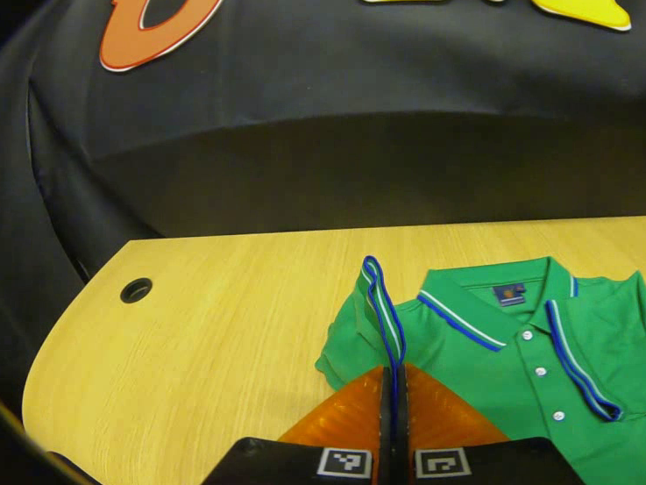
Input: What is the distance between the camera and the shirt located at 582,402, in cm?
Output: 10.4 cm
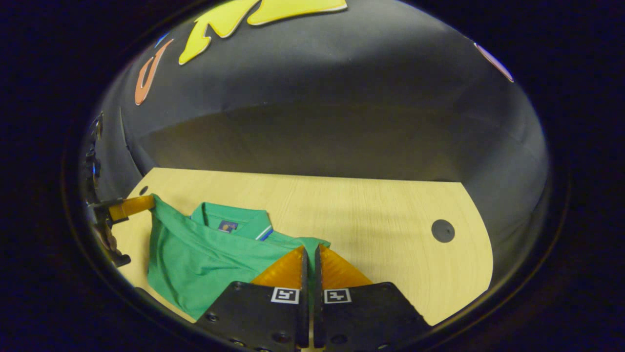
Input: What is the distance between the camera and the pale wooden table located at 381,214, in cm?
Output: 23.7 cm
